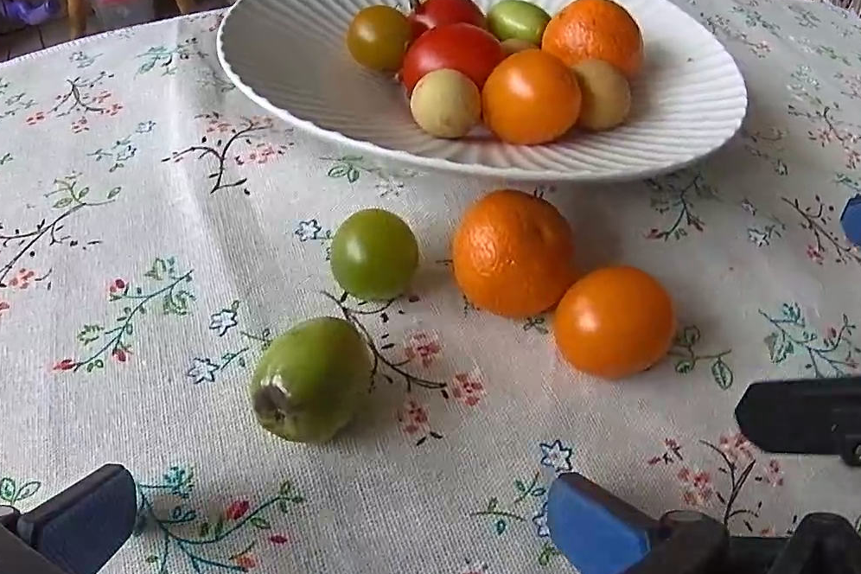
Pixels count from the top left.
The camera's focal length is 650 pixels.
Is the green fruit seen at (x=310, y=380) small enough across to fit a 0.05 m opening? Reply YES or NO. YES.
What's the camera depth reading for the green fruit seen at (x=310, y=380)? In meters, please. Just the number. 0.149
i need the depth for the white ribbed bowl
In meters, please. Just the number. 0.240
